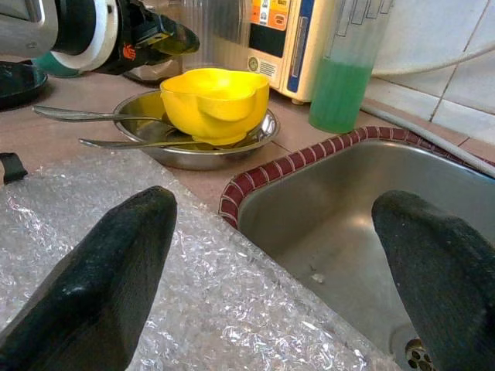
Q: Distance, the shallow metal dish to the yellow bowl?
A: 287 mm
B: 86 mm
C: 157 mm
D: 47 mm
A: B
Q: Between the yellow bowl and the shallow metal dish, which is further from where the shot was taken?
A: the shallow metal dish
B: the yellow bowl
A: A
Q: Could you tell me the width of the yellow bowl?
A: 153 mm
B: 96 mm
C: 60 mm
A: B
